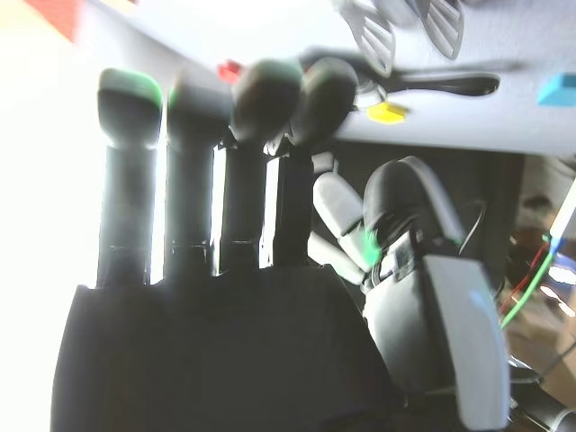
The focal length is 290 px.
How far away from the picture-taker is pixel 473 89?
331mm

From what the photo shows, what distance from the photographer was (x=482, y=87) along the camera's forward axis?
32.5cm

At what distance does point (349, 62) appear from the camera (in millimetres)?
336
